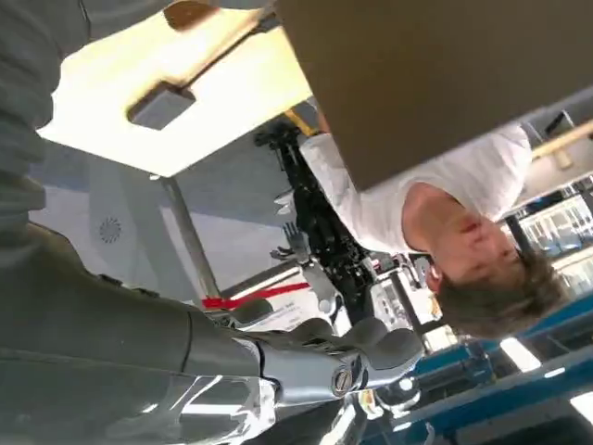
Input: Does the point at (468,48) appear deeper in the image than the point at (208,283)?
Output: no
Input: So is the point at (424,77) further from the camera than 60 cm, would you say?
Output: no
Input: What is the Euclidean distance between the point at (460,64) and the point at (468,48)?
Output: 1.1 cm
